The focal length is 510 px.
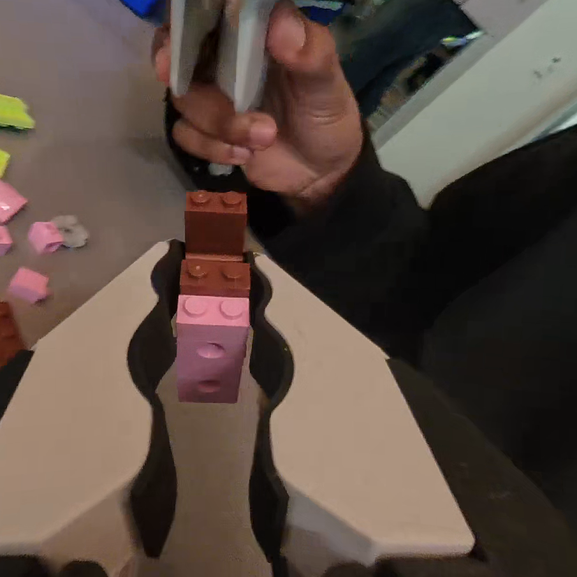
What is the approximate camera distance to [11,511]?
6.2 cm

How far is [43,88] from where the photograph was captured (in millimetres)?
252

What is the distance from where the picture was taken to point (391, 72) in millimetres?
2012

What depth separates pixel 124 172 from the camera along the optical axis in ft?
0.86

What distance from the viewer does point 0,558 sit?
0.06 metres

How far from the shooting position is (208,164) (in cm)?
28.5

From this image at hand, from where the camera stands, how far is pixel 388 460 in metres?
0.08
